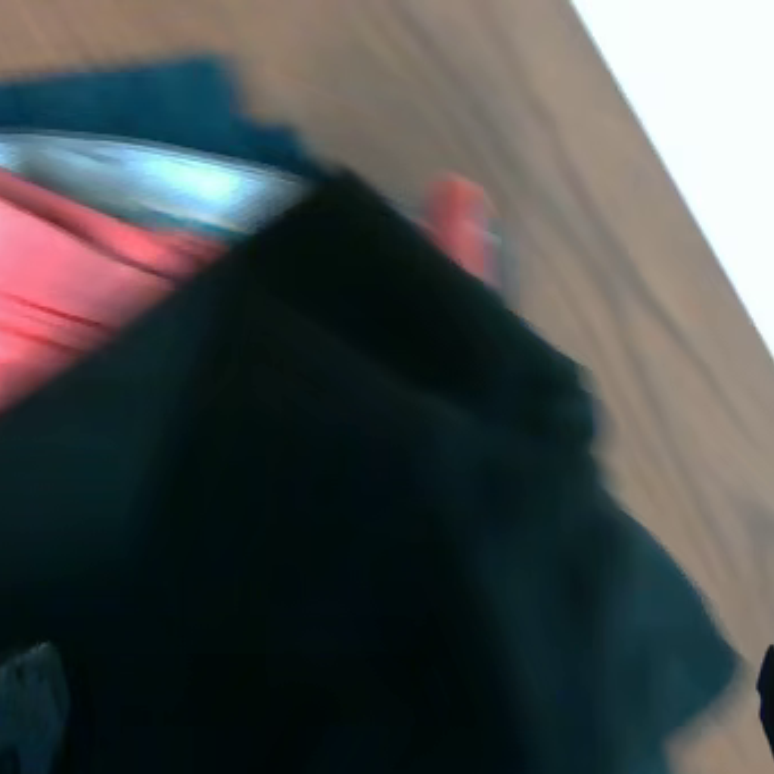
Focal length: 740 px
Lining my fingers up with the dark fabric at (166, 101) takes a sideways move of 11.4 cm to the left.
Along the gripper's pointing direction, the dark fabric at (166, 101) lies ahead of the fingertips by 28.9 cm.
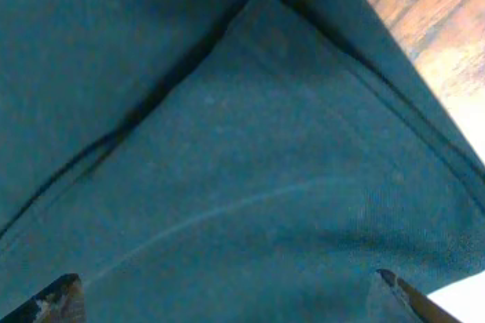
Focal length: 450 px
Lining my fingers up with the dark fabric at (2, 29) takes a sideways move of 10.1 cm to the left.
Along the gripper's pointing direction, the dark fabric at (2, 29) lies ahead of the fingertips by 13.2 cm.
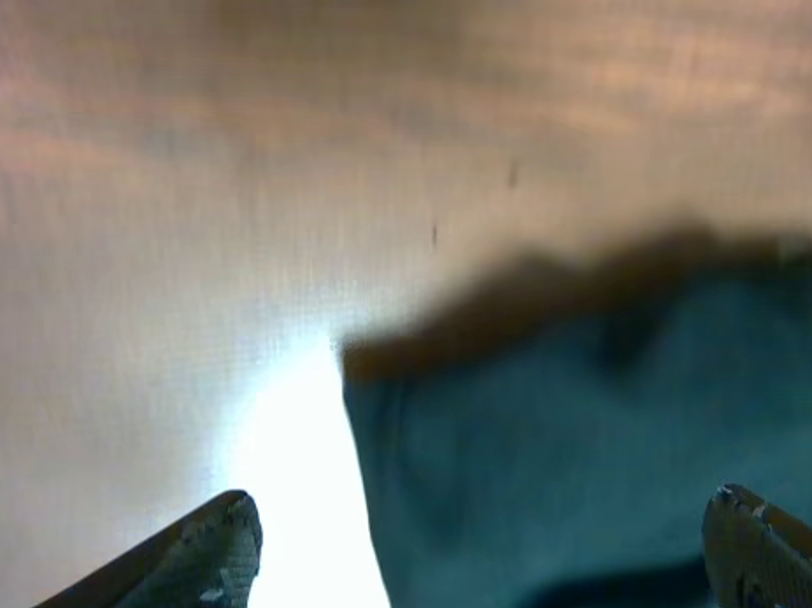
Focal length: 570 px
Lining my fingers up with the dark fabric at (553, 452) takes a sideways move of 3.0 cm to the right.
Along the gripper's pointing direction, the dark fabric at (553, 452) lies ahead of the fingertips by 12.7 cm.
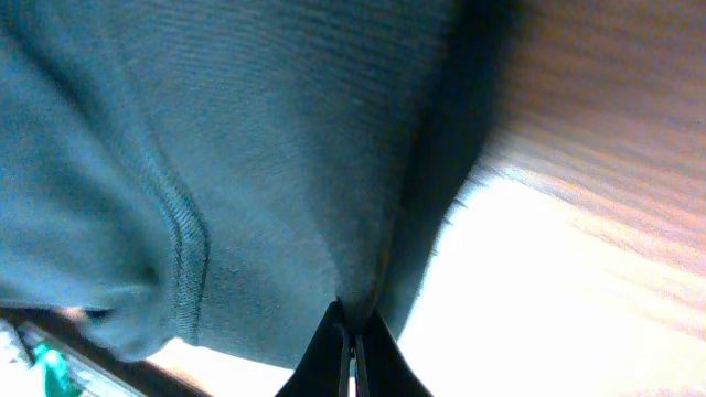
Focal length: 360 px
Lining my fingers up with the dark fabric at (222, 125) takes a sideways move of 4.9 cm to the left.
Along the gripper's pointing direction, the dark fabric lies ahead of the fingertips by 6.2 cm.
